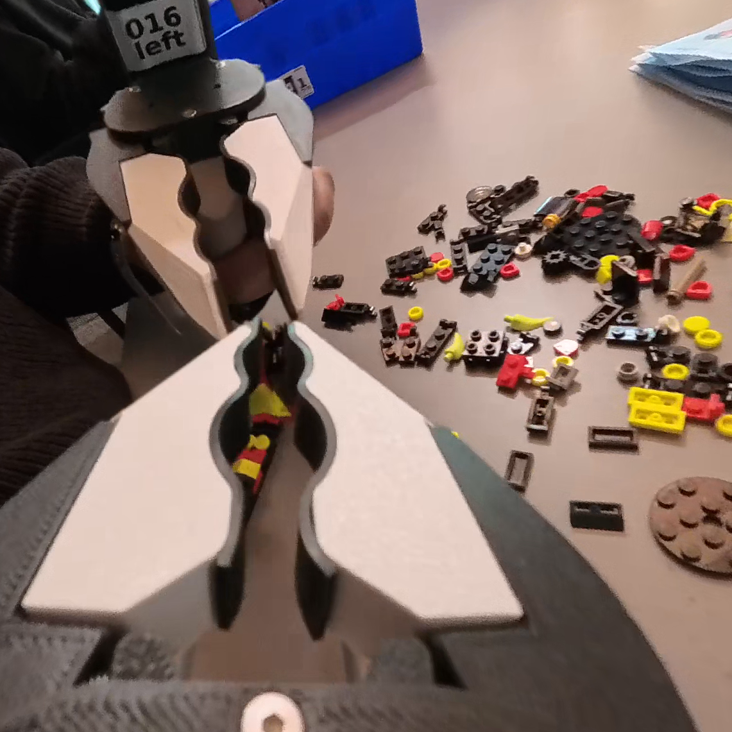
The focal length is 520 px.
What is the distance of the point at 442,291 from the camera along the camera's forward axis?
301 millimetres

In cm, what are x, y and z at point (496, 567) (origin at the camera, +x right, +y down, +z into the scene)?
(1.7, 2.7, 7.3)

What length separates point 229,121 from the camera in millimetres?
209

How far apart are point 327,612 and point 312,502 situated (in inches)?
0.61

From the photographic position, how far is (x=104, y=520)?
7.0cm

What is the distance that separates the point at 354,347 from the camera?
0.294m

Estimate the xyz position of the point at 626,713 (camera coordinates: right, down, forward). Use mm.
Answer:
(27, 37, 60)

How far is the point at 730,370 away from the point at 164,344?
31.5 centimetres

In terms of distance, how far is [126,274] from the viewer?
1.161ft

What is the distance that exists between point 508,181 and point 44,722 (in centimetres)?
35.7

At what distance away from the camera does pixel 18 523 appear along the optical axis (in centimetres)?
6.7

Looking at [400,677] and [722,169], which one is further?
[722,169]

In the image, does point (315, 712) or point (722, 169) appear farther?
point (722, 169)

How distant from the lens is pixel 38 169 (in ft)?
1.139

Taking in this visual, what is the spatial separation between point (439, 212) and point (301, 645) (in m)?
0.260

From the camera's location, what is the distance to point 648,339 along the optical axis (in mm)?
236

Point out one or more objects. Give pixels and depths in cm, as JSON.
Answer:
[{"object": "round black plate", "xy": [714, 525], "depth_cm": 18.5}, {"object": "assembly", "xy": [262, 412], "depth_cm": 27.0}]
